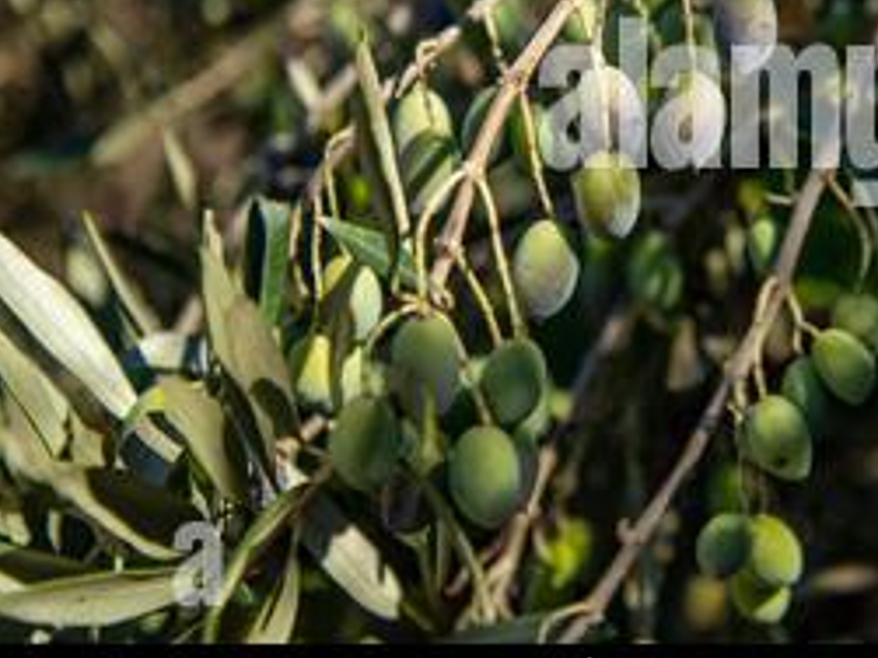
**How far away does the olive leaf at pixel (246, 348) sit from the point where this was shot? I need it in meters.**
0.641 m

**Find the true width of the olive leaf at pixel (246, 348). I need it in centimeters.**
1.2 cm

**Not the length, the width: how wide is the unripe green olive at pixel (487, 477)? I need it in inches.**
0.6 in

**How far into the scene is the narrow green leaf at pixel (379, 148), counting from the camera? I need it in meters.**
0.618 m

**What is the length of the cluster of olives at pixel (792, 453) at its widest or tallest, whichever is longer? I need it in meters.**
0.075 m

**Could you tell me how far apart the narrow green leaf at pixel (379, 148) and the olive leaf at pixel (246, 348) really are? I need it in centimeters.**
5.7 cm

